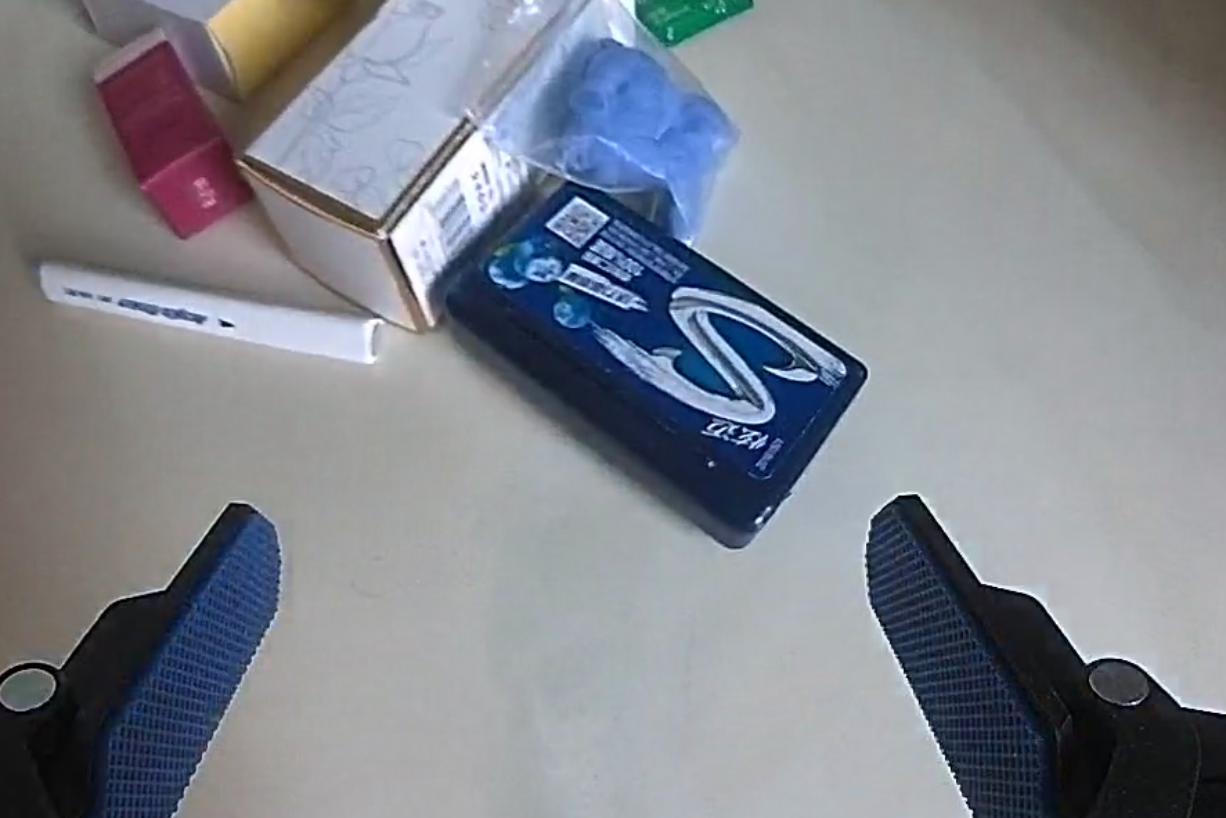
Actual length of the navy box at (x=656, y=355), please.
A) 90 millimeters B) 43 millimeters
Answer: A)
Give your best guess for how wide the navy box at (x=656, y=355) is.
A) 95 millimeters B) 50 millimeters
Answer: B)
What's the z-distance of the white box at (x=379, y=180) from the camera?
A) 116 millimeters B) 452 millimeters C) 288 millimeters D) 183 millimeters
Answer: D)
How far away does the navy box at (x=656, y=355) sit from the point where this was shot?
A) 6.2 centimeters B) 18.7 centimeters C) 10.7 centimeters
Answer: B)
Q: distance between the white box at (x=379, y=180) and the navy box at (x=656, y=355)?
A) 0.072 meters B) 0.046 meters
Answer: A)
